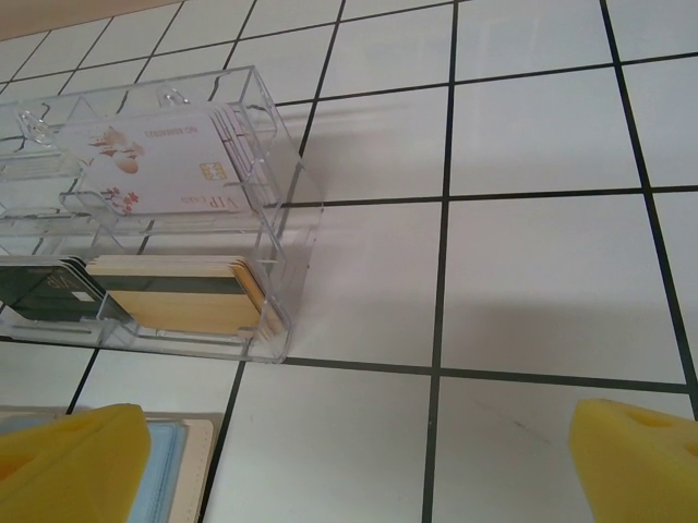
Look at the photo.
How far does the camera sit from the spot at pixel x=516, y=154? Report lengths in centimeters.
roughly 24.7 cm
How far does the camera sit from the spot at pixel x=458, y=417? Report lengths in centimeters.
roughly 18.4 cm
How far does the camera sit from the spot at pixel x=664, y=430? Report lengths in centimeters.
roughly 7.3 cm
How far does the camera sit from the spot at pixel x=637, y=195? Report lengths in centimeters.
roughly 21.4 cm
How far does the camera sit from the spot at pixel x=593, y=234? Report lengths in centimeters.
roughly 21.0 cm
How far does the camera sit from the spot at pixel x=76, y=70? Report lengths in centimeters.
roughly 46.1 cm
